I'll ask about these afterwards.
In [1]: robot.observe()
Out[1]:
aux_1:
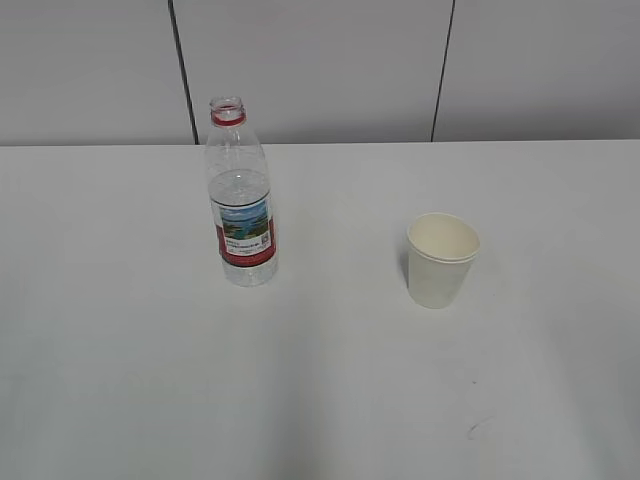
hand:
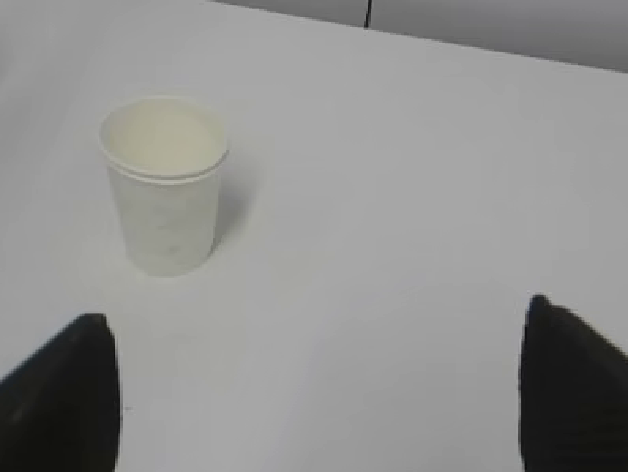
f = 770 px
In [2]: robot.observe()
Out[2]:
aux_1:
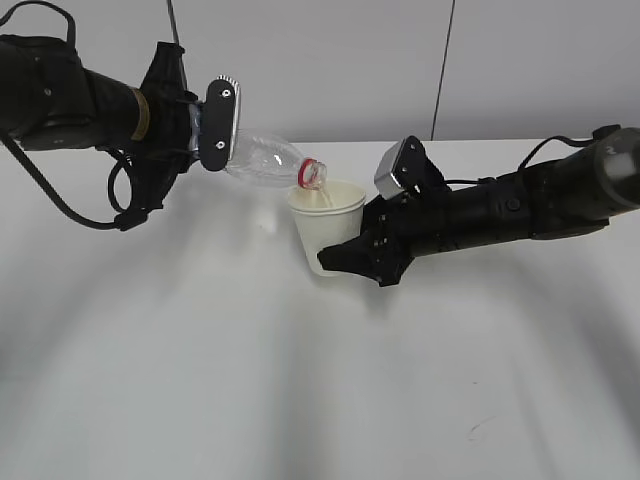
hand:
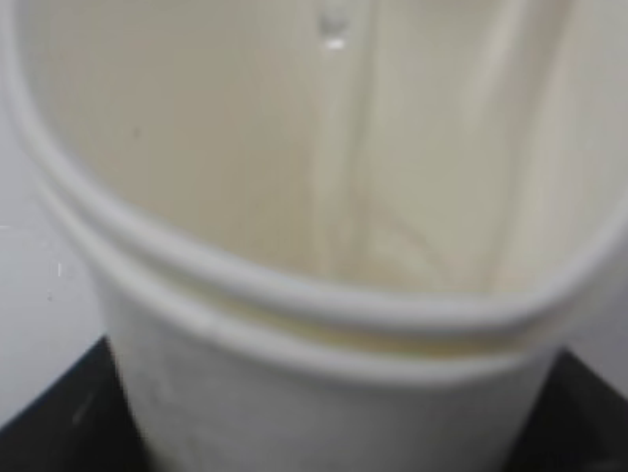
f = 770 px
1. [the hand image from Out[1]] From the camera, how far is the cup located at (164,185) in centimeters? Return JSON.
{"estimate_cm": 41.4}
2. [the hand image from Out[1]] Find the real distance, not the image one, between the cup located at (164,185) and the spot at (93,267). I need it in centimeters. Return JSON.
{"estimate_cm": 9.7}
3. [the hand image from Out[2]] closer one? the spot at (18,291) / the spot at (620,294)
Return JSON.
{"estimate": "spot at (620,294)"}
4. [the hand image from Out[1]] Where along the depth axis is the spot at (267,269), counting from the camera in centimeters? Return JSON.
{"estimate_cm": 49.0}
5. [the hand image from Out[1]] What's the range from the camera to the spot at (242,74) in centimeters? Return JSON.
{"estimate_cm": 64.4}
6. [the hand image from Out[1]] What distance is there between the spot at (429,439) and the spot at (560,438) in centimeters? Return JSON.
{"estimate_cm": 31.8}
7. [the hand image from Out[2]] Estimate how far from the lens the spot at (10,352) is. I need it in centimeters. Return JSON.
{"estimate_cm": 20.6}
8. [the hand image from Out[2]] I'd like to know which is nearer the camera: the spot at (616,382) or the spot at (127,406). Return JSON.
{"estimate": "spot at (127,406)"}
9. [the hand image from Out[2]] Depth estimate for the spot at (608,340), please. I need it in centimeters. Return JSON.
{"estimate_cm": 18.3}
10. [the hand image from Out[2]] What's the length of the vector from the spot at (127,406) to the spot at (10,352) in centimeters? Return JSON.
{"estimate_cm": 12.1}
